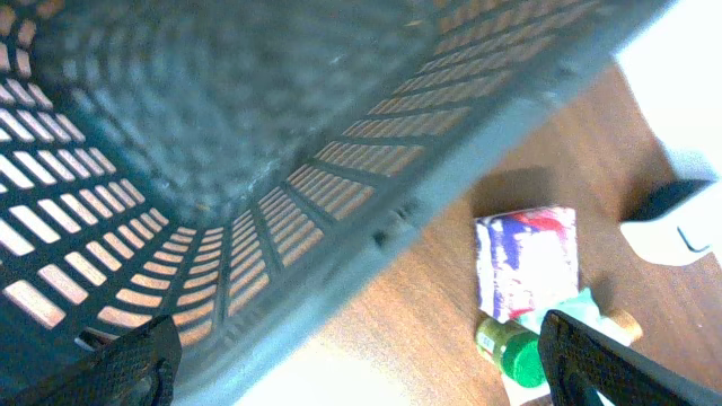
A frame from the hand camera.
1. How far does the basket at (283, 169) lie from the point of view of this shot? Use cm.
38.5
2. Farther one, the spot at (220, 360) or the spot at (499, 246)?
spot at (499, 246)
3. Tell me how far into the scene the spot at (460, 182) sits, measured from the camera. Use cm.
17.1
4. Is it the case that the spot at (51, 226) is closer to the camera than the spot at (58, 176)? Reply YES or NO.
YES
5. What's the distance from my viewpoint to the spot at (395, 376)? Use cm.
48.4
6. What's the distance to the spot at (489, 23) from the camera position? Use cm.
33.2
